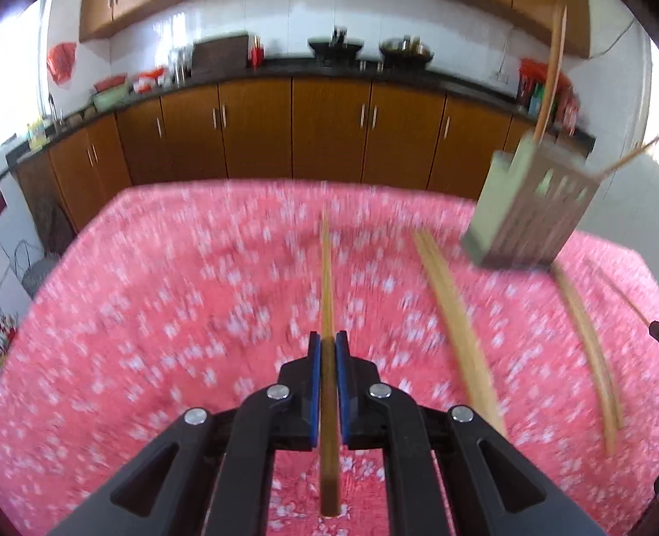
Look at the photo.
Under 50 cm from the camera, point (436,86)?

No.

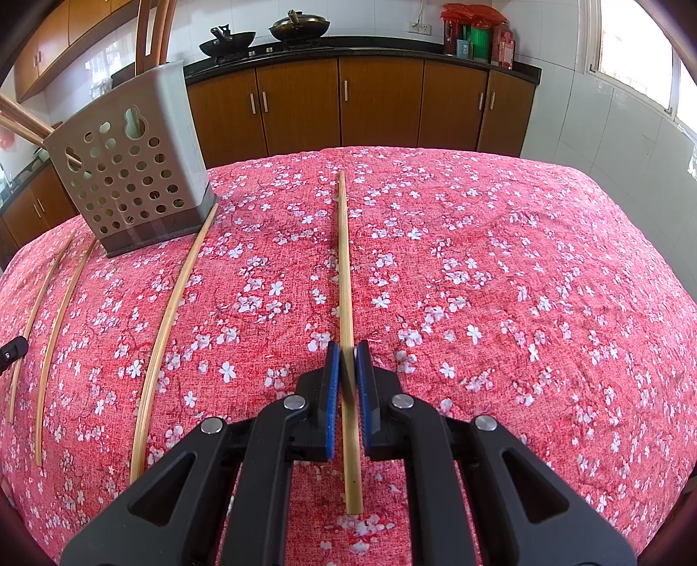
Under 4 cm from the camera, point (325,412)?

No.

